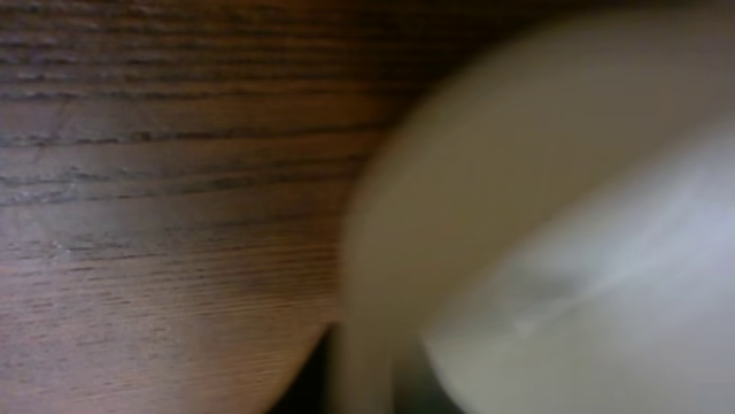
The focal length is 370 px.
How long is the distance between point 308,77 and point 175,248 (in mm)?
49

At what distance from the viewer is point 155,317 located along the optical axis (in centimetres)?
9.6

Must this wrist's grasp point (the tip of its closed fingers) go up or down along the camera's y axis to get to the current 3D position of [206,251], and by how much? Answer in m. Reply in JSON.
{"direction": "up", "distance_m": 0.024}

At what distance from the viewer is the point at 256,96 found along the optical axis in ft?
0.216

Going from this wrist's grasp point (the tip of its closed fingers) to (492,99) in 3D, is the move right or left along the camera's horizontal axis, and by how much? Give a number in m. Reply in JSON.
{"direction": "right", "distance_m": 0.026}

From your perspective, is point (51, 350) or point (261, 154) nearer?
point (261, 154)

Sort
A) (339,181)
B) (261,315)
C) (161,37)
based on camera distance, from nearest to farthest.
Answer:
(161,37), (339,181), (261,315)

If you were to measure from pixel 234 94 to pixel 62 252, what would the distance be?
5.2cm

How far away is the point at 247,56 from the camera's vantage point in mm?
62

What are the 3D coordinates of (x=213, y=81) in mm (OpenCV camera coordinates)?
(-26, -21, 63)

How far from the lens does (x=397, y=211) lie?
86 mm

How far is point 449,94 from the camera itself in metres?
0.072

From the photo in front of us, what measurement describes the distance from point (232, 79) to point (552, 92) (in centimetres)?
6.2

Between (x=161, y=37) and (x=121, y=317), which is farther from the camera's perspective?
(x=121, y=317)

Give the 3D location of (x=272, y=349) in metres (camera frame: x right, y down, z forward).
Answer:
(-0.030, 0.043, 0.114)

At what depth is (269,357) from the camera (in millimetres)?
116

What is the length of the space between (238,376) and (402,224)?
3.08 inches

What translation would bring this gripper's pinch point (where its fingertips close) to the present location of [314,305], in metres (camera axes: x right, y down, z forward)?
(-0.015, -0.006, 0.010)

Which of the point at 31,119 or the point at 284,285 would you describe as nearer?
the point at 31,119

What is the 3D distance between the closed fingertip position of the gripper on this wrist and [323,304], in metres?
0.017

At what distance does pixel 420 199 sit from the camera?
0.085 meters

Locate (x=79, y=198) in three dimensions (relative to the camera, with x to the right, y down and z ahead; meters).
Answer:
(-0.056, -0.002, 0.071)

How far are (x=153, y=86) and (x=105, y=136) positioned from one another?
0.52 inches

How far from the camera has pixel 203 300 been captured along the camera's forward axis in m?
0.095

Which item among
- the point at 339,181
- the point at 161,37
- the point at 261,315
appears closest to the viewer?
the point at 161,37

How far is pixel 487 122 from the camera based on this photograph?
0.077 m

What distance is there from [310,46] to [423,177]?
0.117 feet
